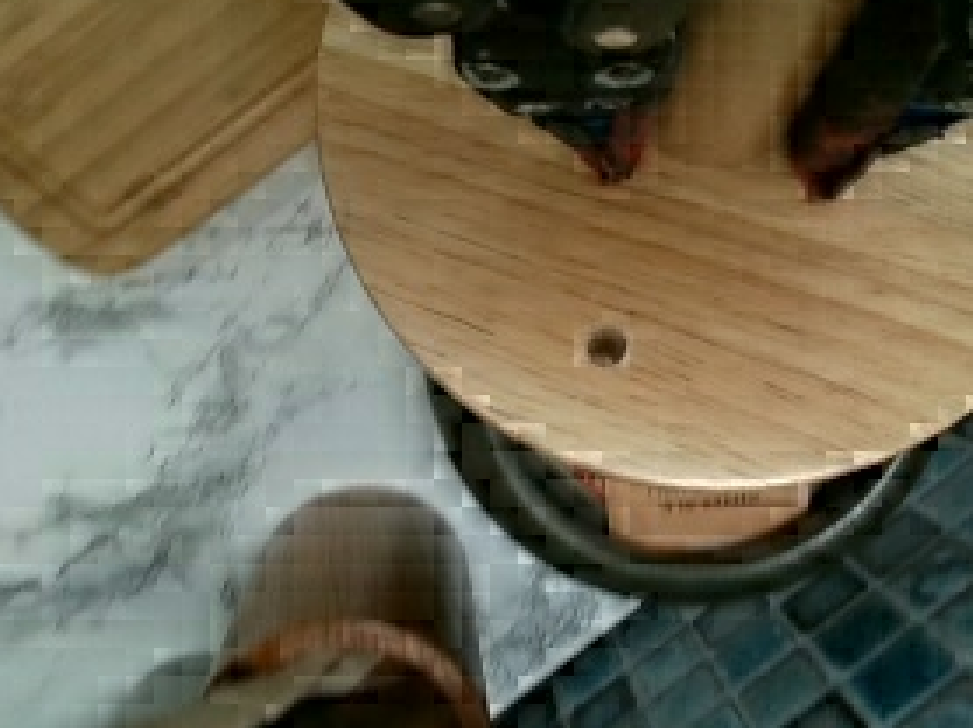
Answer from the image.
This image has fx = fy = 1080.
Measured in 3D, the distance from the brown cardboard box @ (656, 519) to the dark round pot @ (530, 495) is 4.4 cm.
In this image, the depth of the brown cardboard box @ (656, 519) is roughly 33.4 cm.
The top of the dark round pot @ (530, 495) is 14.0 cm above the countertop.
